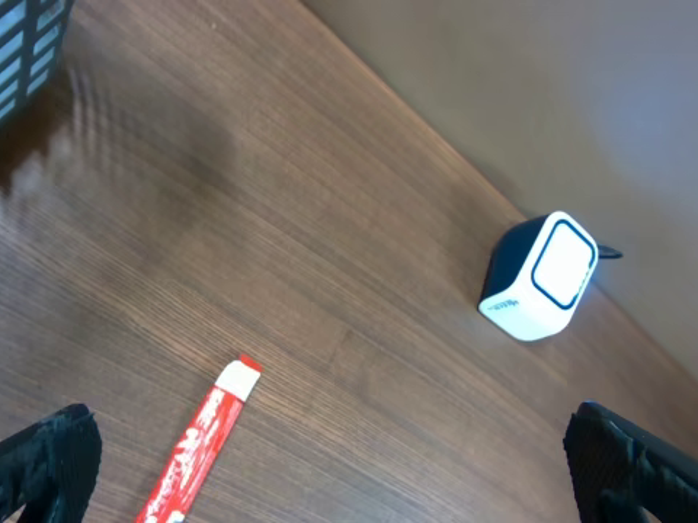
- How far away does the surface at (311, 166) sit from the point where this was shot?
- The surface at (311, 166) sits about 45.6 cm away.
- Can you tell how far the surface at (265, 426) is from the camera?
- 36.3 cm.
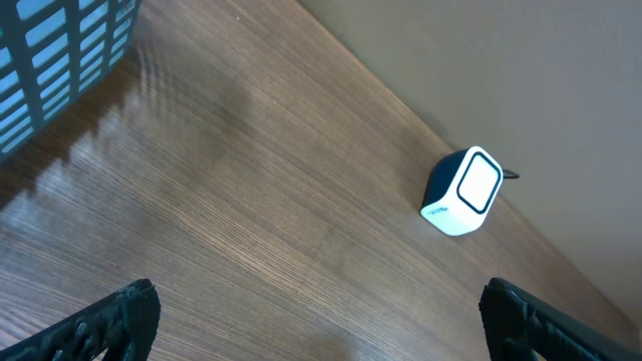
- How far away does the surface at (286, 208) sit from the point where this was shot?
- The surface at (286, 208) sits about 40.2 cm away.
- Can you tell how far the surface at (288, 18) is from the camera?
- 48.8 cm.
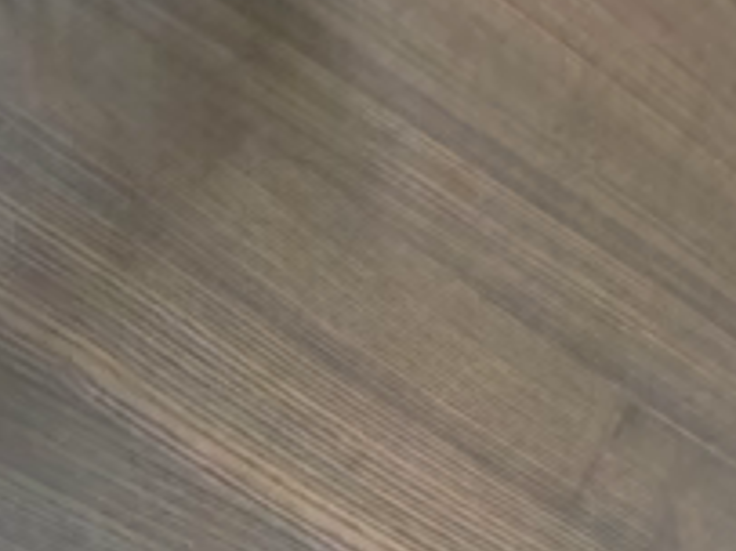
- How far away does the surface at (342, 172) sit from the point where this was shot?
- The surface at (342, 172) sits about 40.1 cm away.
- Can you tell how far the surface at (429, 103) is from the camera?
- 42.0 cm.
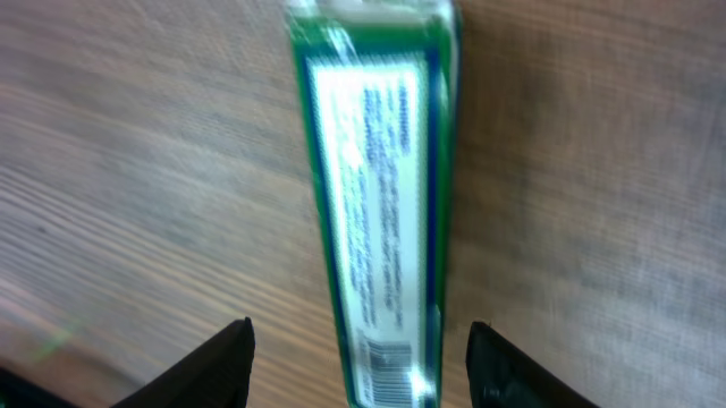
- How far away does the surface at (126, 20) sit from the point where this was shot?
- The surface at (126, 20) sits about 10.0 cm away.
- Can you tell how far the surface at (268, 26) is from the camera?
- 8.8 cm.
